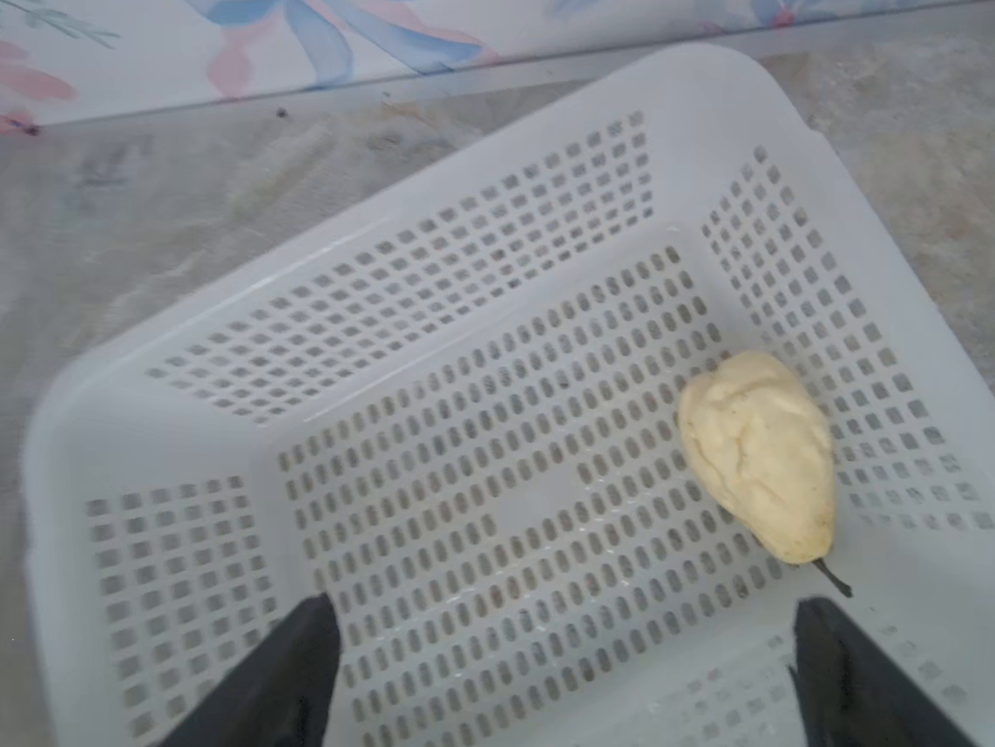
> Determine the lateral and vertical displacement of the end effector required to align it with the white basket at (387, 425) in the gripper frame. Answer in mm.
left 108 millimetres and down 121 millimetres
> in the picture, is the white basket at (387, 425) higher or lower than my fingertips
higher
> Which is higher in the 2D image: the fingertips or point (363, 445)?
point (363, 445)
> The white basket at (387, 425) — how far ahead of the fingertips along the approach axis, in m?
0.203 metres
